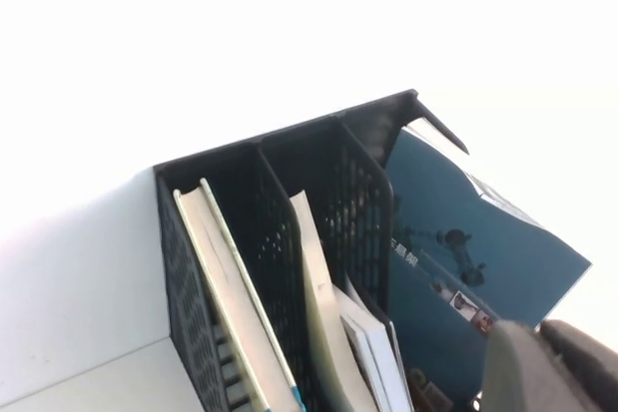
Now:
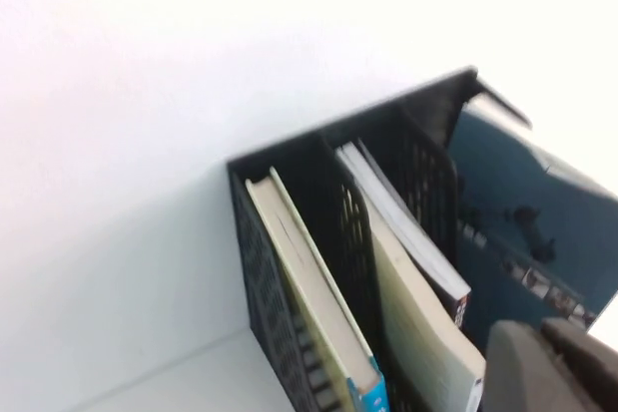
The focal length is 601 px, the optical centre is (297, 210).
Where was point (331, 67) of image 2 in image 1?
[272, 75]
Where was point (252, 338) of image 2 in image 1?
[172, 347]
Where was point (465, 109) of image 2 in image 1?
[404, 129]
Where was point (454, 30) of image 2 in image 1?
[398, 47]
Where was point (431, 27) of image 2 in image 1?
[376, 42]
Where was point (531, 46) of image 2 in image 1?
[472, 68]
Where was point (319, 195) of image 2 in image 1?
[252, 205]
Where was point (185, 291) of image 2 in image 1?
[101, 299]
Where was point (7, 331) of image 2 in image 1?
out of view
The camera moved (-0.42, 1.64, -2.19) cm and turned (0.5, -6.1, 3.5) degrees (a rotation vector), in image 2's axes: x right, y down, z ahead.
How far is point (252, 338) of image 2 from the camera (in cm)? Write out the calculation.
Same point in image 1: (172, 347)
Lens distortion: small
Corrected for the turn = (172, 347) rotated by (-0.5, 6.1, -3.5) degrees = (246, 356)
Shift in y = 356 − 338 = 18 px
Pixels from centre = 356 − 210 = 146 px
Depth = (focal length × move down − pixels from centre × move ahead) / shift = (601 × 1.64 − 146 × (-2.19)) / 18 = (985.64 − (-319.74)) / 18 = 1305.38 / 18 = 72.5 cm
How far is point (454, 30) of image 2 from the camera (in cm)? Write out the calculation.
Same point in image 1: (398, 47)
Lens distortion: small
Corrected for the turn = (398, 47) rotated by (-0.5, 6.1, -3.5) degrees = (455, 41)
Shift in y = 41 − 30 = 11 px
Pixels from centre = 41 − 210 = -169 px
Depth = (focal length × move down − pixels from centre × move ahead) / shift = (601 × 1.64 − (-169) × (-2.19)) / 11 = (985.64 − 370.11) / 11 = 615.53 / 11 = 56.0 cm
